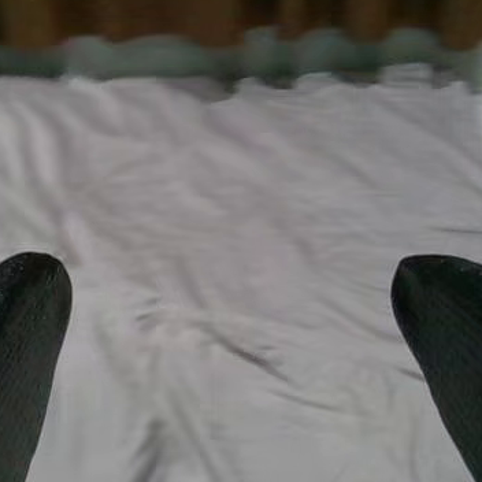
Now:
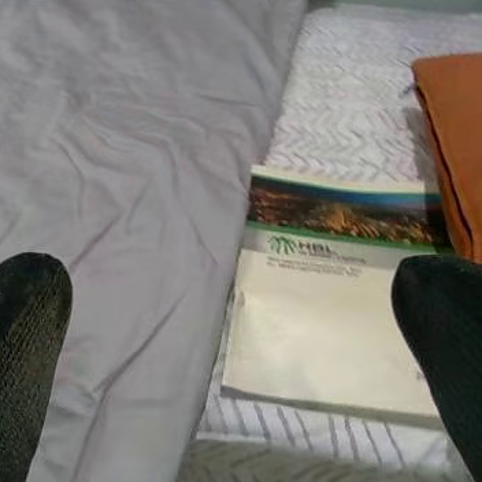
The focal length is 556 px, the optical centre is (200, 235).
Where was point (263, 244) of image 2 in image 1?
out of view
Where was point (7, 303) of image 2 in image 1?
on the gripper
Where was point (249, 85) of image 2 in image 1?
[478, 205]
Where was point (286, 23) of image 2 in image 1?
[463, 122]
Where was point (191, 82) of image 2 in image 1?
[409, 210]
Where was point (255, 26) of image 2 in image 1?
[435, 131]
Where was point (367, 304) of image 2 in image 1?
out of view
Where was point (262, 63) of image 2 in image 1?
[473, 175]
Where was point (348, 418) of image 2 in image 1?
out of view
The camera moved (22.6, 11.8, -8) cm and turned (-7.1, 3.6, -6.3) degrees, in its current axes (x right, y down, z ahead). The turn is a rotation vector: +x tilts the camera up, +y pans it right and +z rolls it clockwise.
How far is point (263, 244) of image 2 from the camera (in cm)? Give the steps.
Match in image 1: out of view, so can't triangulate
Depth ~ 51.3 cm
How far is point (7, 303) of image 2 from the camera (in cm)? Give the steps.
Match in image 1: it moves with the camera, so can't triangulate
Depth ~ 7.7 cm
